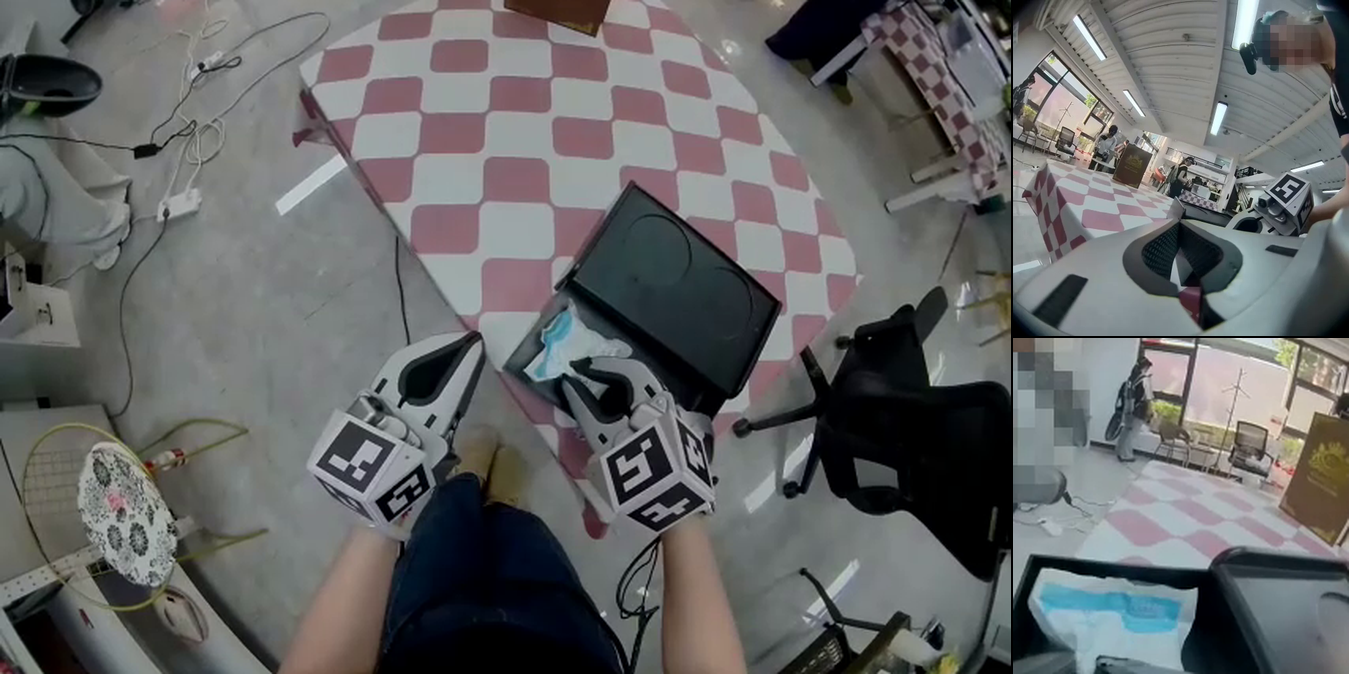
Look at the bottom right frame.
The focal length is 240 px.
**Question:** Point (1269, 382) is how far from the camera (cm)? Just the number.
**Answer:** 389.2

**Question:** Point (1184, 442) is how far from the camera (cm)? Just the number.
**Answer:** 403.5

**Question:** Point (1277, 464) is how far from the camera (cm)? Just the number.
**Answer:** 424.9

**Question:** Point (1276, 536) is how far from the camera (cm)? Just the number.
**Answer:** 42.6

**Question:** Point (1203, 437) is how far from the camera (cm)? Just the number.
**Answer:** 414.2

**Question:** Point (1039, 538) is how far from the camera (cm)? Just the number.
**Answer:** 148.8

